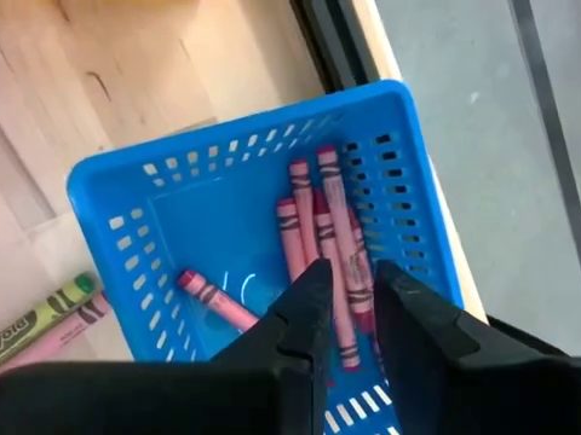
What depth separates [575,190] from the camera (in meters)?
1.333

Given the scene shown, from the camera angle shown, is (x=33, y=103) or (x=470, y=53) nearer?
(x=33, y=103)

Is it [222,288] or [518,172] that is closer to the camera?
[222,288]

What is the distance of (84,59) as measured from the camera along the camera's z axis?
0.161 metres

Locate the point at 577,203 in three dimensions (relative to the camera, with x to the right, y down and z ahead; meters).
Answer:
(1.048, -0.050, 1.341)

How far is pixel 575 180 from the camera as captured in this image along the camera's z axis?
1330mm

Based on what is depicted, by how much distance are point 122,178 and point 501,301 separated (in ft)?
4.618

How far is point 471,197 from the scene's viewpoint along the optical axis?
1.203 m

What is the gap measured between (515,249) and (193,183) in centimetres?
136.6

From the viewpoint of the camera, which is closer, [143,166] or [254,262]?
[143,166]

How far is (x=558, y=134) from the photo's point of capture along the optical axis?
129.3 cm

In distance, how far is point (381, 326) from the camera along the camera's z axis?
0.095 metres

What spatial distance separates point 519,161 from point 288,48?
1323 mm

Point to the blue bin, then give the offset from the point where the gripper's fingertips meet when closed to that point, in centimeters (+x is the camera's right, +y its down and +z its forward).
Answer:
(180, 230), offset (-6.6, -1.2, 6.5)

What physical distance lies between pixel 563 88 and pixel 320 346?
161.6 cm

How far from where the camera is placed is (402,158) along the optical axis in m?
0.147

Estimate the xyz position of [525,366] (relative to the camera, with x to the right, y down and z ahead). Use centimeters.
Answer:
(2.7, 1.7, 4.3)

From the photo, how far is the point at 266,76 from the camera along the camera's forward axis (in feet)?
0.590
